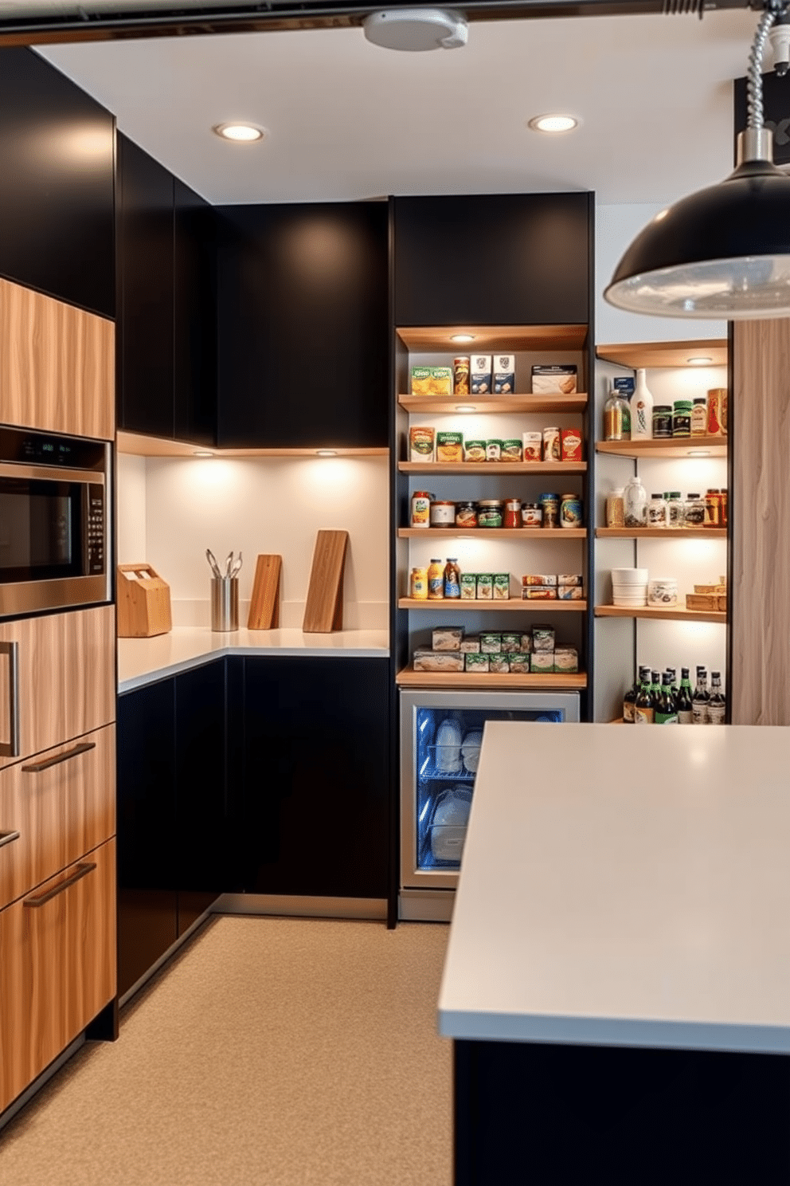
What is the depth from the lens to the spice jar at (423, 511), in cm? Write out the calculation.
Edge pixels: (423, 490), (418, 527)
True span across the view ≈ 13.2 cm
Span in the image = √((423 - 418)² + (527 - 490)²) = 37 px
Focal length ≈ 1090 px
Distance from the camera = focal length × true span / span in the image = 1090 × 13.2 / 37 = 388.9 cm
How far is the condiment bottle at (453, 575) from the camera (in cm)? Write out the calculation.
Edge pixels: (452, 558), (452, 598)
True span across the view ≈ 14.1 cm
Span in the image = 598 - 558 = 40 px
Distance from the camera = focal length × true span / span in the image = 1090 × 14.1 / 40 = 384.2 cm
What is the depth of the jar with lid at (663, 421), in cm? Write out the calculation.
Edge pixels: (662, 405), (662, 438)
True span across the view ≈ 11.6 cm
Span in the image = 438 - 405 = 33 px
Distance from the camera = focal length × true span / span in the image = 1090 × 11.6 / 33 = 383.2 cm
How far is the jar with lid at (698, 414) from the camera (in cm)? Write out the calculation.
Edge pixels: (699, 397), (699, 436)
True span across the view ≈ 13.4 cm
Span in the image = 436 - 397 = 39 px
Distance from the camera = focal length × true span / span in the image = 1090 × 13.4 / 39 = 374.5 cm
